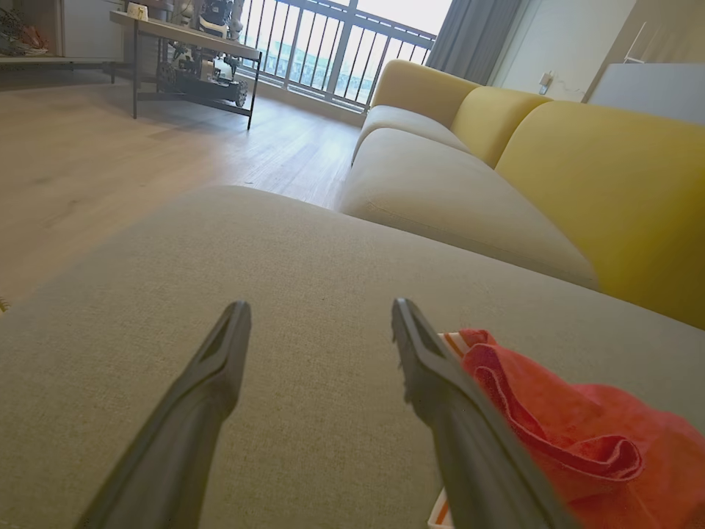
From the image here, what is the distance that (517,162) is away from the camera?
153.6 cm

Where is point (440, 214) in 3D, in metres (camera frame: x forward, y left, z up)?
(0.770, -0.182, 0.102)

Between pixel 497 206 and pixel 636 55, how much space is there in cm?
138.7

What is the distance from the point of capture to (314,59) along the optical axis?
3763 millimetres

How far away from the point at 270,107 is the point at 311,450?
344.9 centimetres

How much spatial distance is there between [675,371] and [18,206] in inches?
55.40

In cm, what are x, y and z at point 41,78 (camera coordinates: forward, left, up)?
(197.3, 186.5, 112.6)

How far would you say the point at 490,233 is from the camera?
0.77 metres

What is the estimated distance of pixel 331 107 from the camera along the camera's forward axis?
3765 mm

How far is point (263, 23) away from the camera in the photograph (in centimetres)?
364.7

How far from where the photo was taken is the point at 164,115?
2.05 m

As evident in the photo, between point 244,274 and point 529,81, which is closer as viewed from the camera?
point 244,274

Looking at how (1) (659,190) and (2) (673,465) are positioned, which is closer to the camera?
(2) (673,465)

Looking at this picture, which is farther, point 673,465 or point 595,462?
point 673,465

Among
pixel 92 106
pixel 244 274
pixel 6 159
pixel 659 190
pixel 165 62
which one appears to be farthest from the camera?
pixel 165 62

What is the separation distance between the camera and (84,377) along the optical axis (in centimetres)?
19.9

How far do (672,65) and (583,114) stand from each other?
44.6cm

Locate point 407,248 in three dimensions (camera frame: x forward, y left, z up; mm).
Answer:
(478, -70, 20)

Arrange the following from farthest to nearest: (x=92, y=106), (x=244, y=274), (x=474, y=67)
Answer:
(x=474, y=67)
(x=92, y=106)
(x=244, y=274)

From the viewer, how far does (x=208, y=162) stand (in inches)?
64.63

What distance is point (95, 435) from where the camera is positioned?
0.579 ft

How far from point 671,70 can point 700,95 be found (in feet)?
0.72
